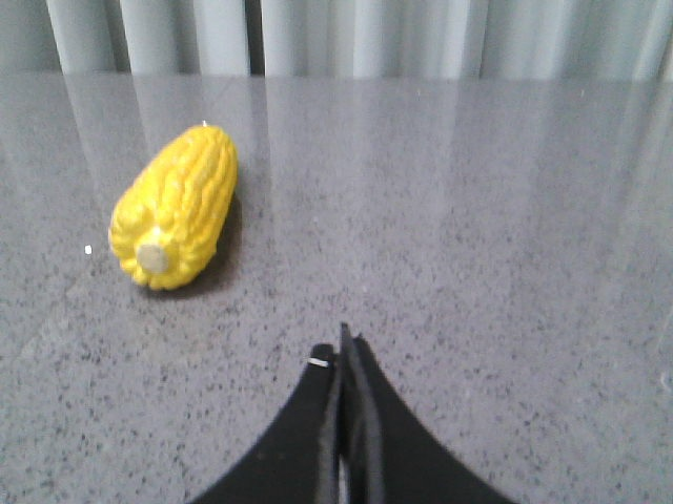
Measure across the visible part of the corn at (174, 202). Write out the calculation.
True size: about 5.1 cm
Edges: (140, 175), (218, 237)
Size in the image = sqrt((218 - 140)^2 + (237 - 175)^2) = 100 px
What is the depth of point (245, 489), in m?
0.064
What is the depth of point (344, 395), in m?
0.090
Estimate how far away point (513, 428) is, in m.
0.189
